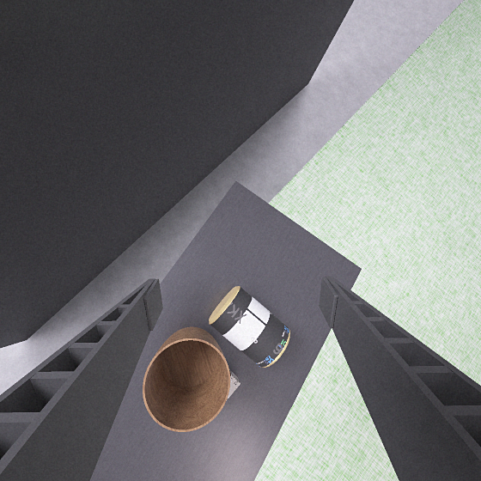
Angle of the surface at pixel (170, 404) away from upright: 1 deg
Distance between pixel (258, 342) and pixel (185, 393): 13.6cm
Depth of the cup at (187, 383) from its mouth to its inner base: 11.6cm
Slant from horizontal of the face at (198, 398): 88 deg
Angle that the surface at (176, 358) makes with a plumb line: 90 deg
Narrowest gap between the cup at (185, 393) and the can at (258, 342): 1.1cm
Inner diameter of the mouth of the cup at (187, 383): 9.5cm
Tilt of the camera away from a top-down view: 15 deg
